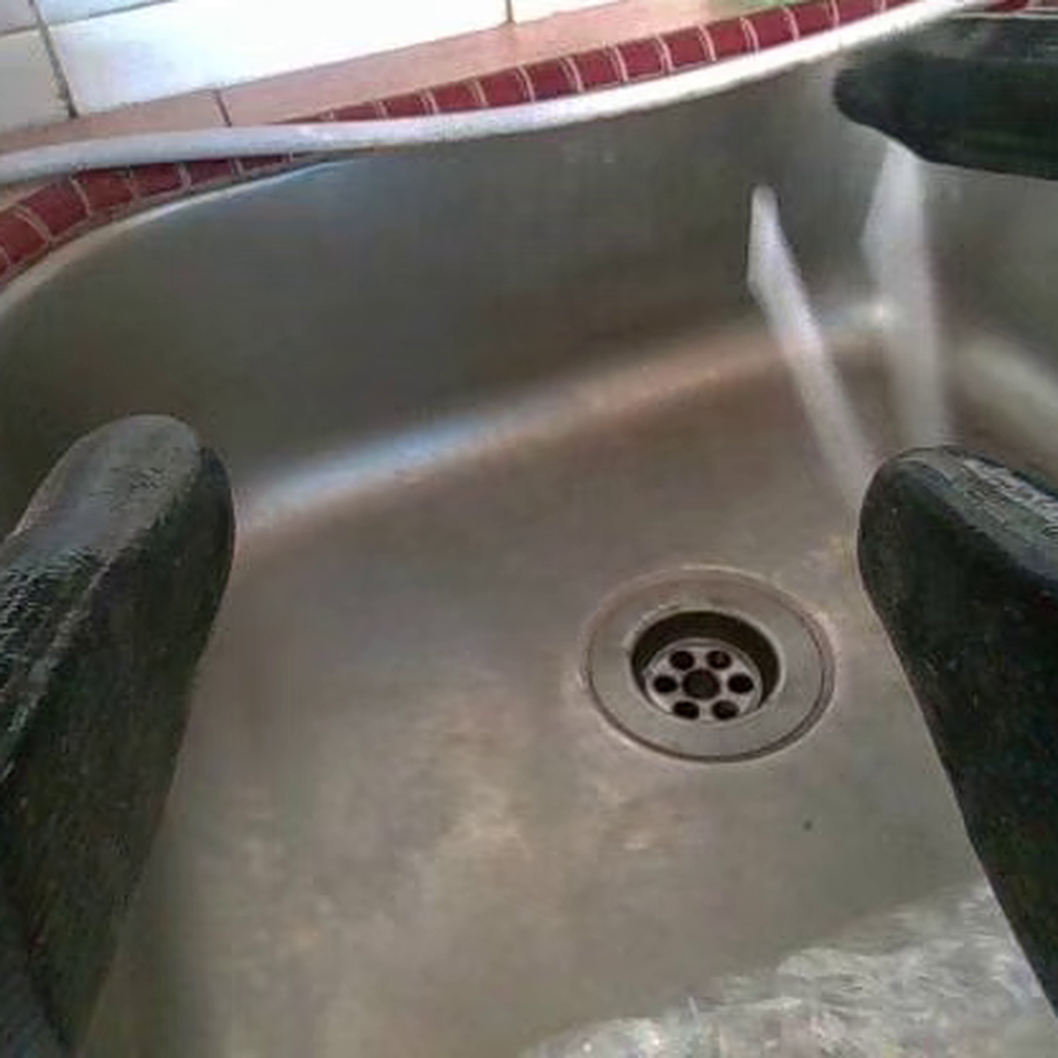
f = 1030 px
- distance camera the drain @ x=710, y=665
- 37.1 cm.
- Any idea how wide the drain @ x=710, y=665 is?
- Approximately 8.5 cm.
